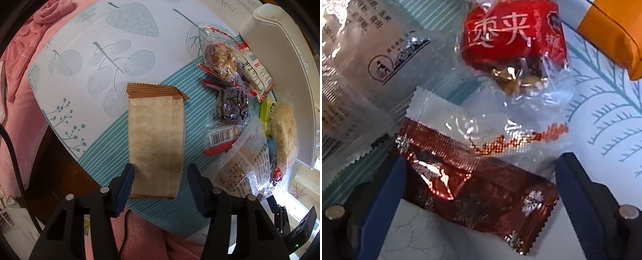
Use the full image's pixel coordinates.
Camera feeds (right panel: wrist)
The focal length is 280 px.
the orange packet located at x=629, y=31 range from camera: 12 cm
the spot at x=419, y=199 distance to camera: 12 cm
the red date snack located at x=512, y=35 camera depth: 10 cm
depth reading for the dark red foil packet located at x=476, y=189: 12 cm
larger camera distance the spot at x=626, y=227 or the spot at x=496, y=104: the spot at x=496, y=104
